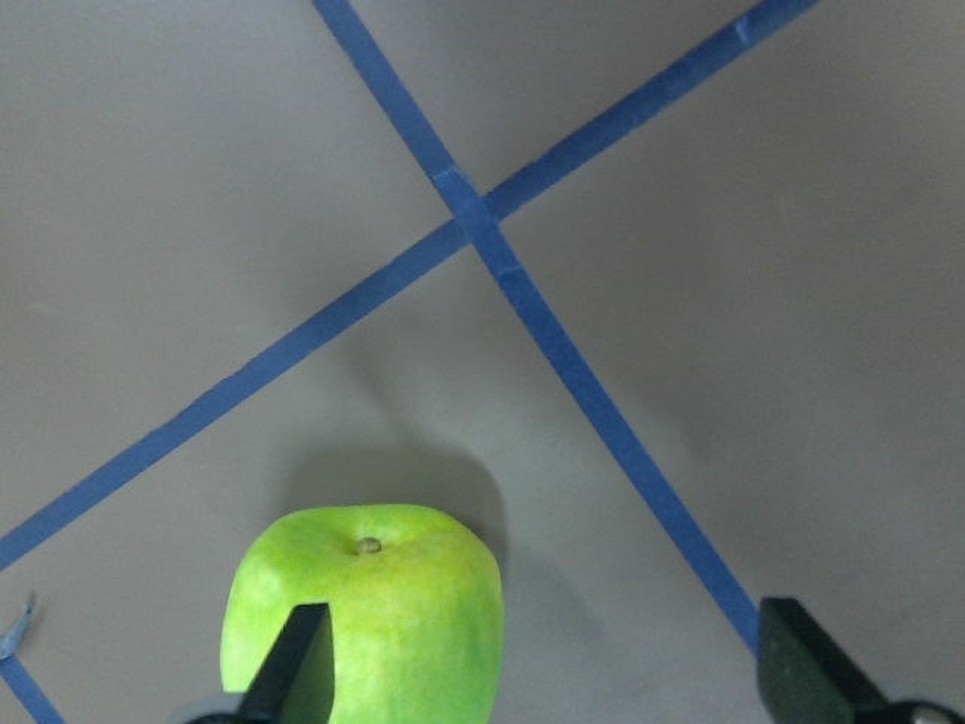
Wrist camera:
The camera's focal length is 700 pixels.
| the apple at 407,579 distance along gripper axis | 2.1cm. |
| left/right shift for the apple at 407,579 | Left by 3.3cm. |
